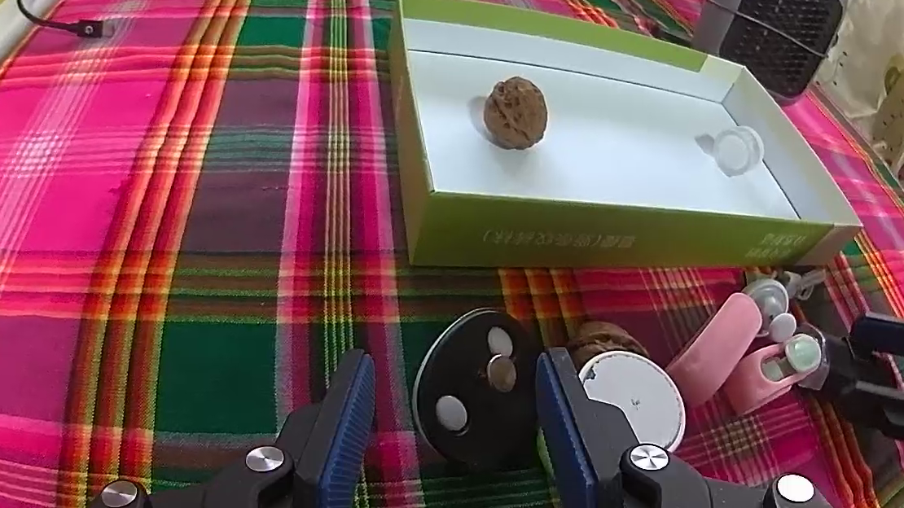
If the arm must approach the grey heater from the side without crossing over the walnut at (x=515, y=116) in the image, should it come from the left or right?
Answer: right
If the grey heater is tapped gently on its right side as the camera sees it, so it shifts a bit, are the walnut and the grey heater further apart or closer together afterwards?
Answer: closer together
